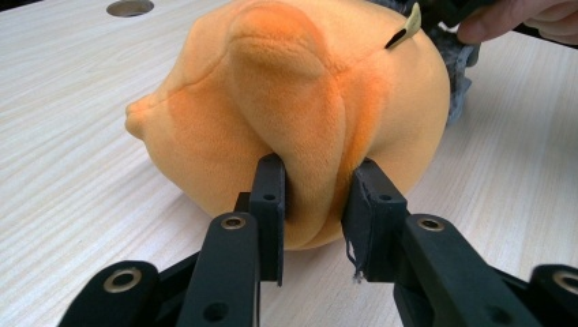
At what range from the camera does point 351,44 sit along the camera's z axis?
0.349 feet

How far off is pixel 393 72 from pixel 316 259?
96 millimetres

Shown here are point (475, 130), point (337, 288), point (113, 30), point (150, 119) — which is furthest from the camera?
point (113, 30)

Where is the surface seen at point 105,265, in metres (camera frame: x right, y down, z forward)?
(-0.090, 0.050, 0.144)

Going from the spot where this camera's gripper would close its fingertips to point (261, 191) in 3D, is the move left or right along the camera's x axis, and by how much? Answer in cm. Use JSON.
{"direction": "left", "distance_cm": 1.7}

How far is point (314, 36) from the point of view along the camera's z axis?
0.088 m

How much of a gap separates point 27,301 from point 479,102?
0.318 meters

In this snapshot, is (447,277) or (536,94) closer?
(447,277)

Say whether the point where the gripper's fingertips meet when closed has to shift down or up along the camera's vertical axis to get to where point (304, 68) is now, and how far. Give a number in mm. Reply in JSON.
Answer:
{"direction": "up", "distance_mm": 37}

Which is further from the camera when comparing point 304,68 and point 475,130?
point 475,130

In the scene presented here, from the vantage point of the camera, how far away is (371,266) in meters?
0.080

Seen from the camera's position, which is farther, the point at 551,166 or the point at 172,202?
the point at 551,166

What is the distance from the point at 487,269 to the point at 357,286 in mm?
97

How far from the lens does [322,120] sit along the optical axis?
96 millimetres

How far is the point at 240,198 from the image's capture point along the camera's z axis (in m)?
0.090

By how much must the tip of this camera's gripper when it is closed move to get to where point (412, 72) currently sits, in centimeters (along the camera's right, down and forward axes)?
(3.8, -4.3, 0.1)

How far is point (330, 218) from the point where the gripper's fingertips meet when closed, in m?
0.016

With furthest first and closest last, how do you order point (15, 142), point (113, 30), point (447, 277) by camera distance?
point (113, 30)
point (15, 142)
point (447, 277)

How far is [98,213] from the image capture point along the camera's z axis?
0.162 m

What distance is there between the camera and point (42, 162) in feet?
0.600

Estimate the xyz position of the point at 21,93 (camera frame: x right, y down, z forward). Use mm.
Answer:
(-206, -54, 225)

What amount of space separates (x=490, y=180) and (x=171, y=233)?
19.8 centimetres

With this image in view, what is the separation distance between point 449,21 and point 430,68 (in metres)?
0.061

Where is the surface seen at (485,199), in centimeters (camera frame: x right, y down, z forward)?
(12.1, 2.2, 18.1)

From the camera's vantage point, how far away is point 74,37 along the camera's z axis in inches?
11.14

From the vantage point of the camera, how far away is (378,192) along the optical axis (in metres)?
0.079

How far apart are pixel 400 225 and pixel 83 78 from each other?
27.2 cm
